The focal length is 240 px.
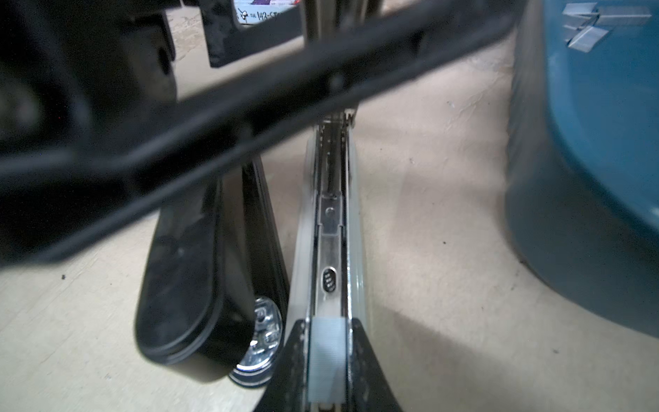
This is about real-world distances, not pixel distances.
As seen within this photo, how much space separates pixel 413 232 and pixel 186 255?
0.339 feet

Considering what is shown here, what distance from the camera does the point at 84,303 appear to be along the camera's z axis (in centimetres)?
14.4

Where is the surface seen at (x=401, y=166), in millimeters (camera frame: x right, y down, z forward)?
(44, -23, 147)

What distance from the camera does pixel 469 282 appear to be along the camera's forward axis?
0.11 meters

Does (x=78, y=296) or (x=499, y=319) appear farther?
(x=78, y=296)

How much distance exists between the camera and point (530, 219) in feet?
0.30

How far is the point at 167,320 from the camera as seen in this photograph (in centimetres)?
6.5

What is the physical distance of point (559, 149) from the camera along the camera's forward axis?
0.06 m

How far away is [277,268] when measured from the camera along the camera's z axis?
124mm

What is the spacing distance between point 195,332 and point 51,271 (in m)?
0.18

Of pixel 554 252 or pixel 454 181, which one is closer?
pixel 554 252

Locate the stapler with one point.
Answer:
(329, 231)

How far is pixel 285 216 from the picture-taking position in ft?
0.48

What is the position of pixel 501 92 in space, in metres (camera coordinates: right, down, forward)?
(0.116, -0.072, 0.160)

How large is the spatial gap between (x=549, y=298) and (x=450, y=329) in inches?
1.71

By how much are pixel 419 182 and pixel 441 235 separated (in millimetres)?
32

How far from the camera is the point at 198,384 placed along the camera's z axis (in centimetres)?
11.2
